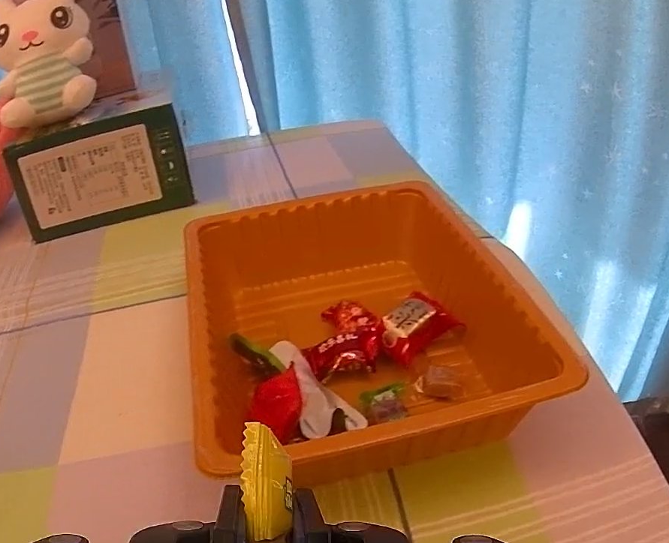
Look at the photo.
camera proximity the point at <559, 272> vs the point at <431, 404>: the point at <431, 404>
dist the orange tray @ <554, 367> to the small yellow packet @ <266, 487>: 23.4 centimetres
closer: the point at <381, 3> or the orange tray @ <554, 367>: the orange tray @ <554, 367>
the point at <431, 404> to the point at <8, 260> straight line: 50.0 centimetres
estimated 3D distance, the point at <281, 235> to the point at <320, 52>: 50.8 centimetres
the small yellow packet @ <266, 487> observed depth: 11.6 centimetres
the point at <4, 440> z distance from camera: 35.2 centimetres
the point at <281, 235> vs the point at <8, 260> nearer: the point at <281, 235>
